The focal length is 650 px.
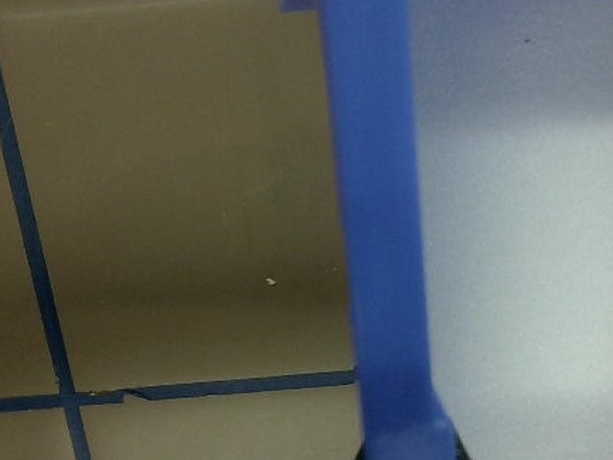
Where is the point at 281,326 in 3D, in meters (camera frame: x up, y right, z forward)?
(-0.059, -0.015, 0.408)

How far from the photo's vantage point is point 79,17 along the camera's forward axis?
14.44 inches

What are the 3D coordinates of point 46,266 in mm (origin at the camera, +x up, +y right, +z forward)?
(-22, -156, 408)

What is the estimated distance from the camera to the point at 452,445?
0.381 ft

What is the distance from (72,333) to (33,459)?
0.316 ft

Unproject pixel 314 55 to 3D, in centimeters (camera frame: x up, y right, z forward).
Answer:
(9.7, 0.5, 36.3)

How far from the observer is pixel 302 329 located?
40.7cm

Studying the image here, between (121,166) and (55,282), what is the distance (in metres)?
0.084

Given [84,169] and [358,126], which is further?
[84,169]

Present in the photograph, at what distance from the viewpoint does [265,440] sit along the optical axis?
430 millimetres

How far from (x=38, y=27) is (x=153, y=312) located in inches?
6.88

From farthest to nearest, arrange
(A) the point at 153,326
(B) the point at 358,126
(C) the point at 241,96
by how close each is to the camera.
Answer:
(A) the point at 153,326
(C) the point at 241,96
(B) the point at 358,126

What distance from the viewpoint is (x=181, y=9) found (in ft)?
1.185

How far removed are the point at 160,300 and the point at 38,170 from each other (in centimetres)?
10.3

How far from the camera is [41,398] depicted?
0.433 metres

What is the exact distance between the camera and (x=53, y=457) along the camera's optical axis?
445 millimetres

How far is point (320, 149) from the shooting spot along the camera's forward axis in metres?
0.376

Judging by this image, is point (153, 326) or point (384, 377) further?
point (153, 326)

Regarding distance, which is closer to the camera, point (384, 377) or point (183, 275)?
point (384, 377)

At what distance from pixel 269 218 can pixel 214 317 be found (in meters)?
0.072

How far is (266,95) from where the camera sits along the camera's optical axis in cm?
37.0

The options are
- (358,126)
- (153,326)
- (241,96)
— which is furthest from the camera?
(153,326)
